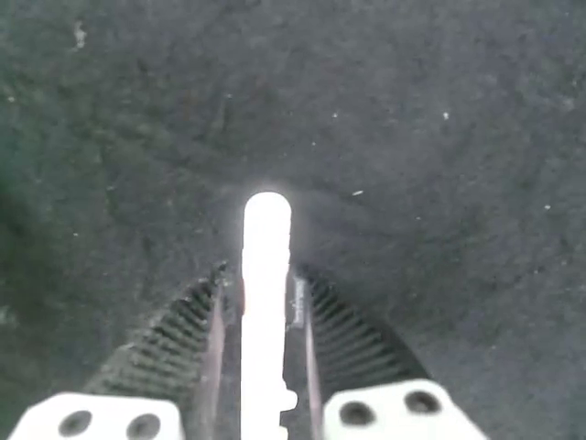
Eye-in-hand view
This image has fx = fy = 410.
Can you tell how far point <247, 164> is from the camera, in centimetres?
The depth is 11.7 cm.
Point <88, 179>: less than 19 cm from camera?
Yes
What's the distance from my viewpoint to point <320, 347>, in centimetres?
9.6 cm or so.
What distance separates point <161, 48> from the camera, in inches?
Close to 4.2 in.
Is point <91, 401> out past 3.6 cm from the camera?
Yes
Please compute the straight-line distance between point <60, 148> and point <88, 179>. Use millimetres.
Around 11 mm, point to point.
